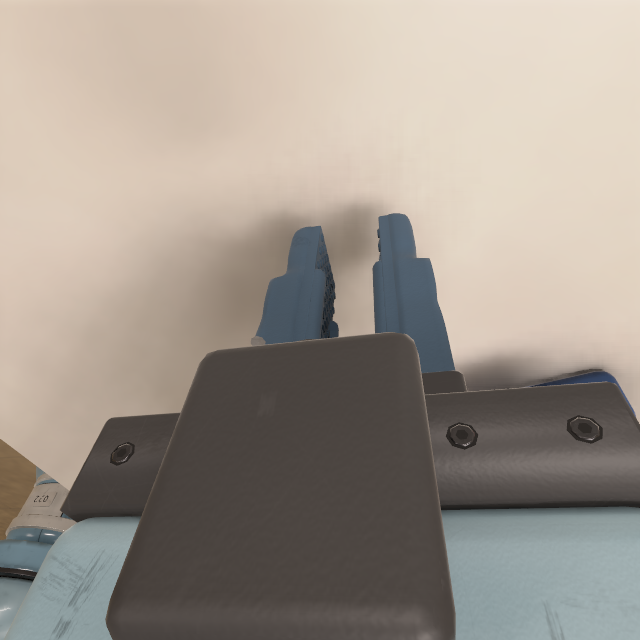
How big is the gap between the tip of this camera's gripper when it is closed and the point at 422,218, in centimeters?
4.1

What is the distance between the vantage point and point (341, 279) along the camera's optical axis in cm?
20.1

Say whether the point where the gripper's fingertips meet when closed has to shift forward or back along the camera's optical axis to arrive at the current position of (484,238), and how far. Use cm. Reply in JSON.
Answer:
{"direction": "forward", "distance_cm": 2.5}

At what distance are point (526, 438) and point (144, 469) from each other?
0.064m

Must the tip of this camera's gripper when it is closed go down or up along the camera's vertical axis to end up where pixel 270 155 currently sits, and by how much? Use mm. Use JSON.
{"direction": "up", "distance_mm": 39}

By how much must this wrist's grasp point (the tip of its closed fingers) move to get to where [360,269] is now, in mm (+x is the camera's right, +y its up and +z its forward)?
(6, -1, 41)

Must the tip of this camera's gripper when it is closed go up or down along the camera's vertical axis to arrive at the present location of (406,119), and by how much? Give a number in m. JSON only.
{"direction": "up", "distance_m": 0.047}

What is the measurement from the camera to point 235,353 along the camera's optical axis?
5.9 centimetres

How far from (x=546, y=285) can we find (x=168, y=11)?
18.6 centimetres

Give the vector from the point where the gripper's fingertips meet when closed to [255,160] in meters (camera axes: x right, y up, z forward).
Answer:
(-0.039, 0.038, 0.008)

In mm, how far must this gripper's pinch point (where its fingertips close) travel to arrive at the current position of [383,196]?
32

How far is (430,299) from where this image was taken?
10.6cm

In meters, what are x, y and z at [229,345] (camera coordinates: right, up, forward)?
(-0.052, -0.015, 0.239)

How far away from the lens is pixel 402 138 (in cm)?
15.5

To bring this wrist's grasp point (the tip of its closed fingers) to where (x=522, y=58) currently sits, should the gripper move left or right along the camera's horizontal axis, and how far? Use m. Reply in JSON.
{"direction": "right", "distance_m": 0.053}

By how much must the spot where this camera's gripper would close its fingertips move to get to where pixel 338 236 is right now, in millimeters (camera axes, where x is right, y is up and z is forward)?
(-5, 12, 29)

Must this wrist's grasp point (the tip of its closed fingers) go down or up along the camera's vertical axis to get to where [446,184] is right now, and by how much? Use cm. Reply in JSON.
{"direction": "up", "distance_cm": 2.9}

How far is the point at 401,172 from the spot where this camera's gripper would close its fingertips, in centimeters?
3.9

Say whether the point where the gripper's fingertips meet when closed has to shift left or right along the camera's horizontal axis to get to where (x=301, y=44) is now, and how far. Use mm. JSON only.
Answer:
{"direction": "left", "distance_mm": 19}

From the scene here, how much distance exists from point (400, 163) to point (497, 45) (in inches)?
1.84
